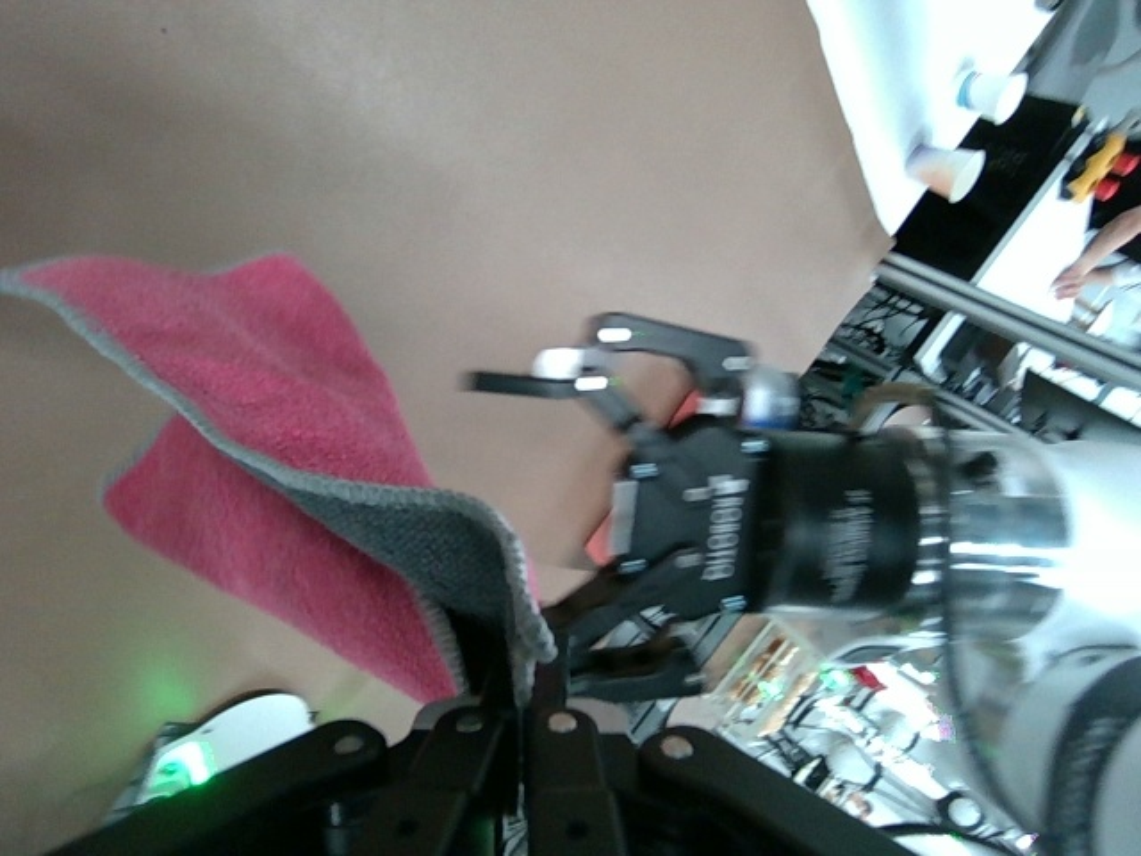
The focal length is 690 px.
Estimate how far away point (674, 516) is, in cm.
22.6
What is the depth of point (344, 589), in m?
0.167
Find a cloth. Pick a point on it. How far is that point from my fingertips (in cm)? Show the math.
Where the fingertips would meet: pixel (532, 697), depth: about 16.4 cm
Cloth: pixel (282, 485), depth: about 15.3 cm
Forward = object depth - fingertip depth = 15.3 - 16.4 = -1.1 cm
Right of the fingertips: about -5.5 cm
Down from the fingertips: about -5.1 cm
Distance = sqrt(forward^2 + right^2 + down^2) = sqrt((-1.1)^2 + (-5.5)^2 + (-5.1)^2) = 7.6 cm
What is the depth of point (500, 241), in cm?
64.0
